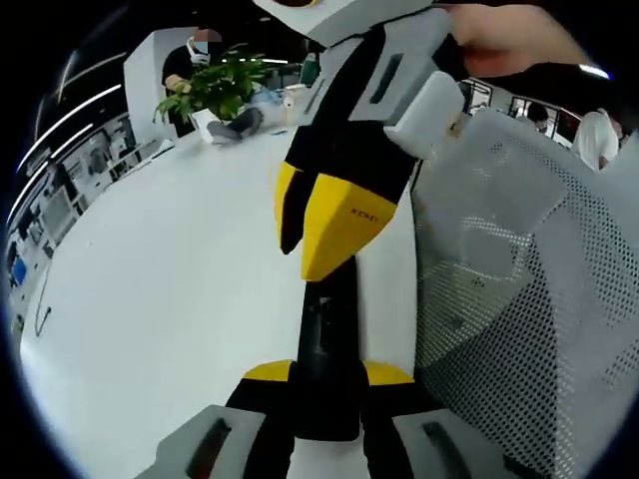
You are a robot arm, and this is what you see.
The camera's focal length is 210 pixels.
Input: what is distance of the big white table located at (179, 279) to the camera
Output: ~6.9 inches
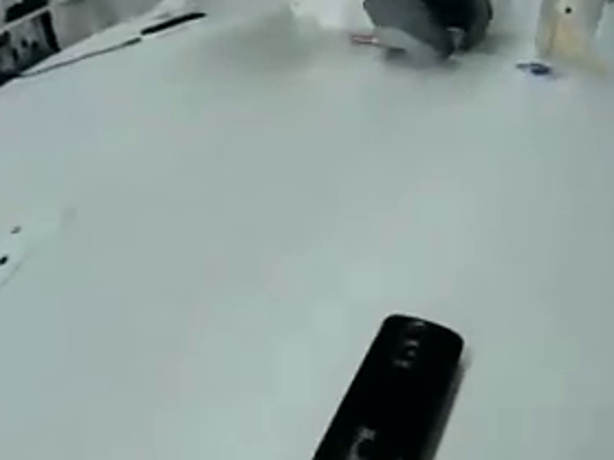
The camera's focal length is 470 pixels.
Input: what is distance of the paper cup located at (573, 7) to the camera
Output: ~17.9 inches
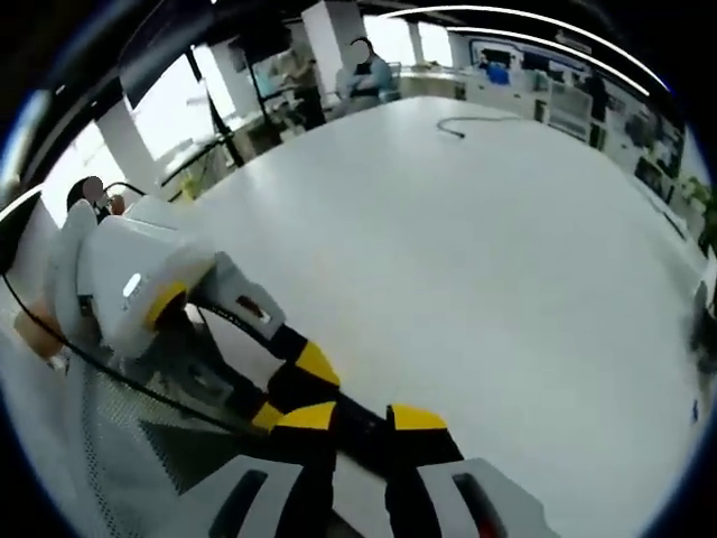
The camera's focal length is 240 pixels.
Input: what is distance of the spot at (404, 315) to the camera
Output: ~8.4 inches
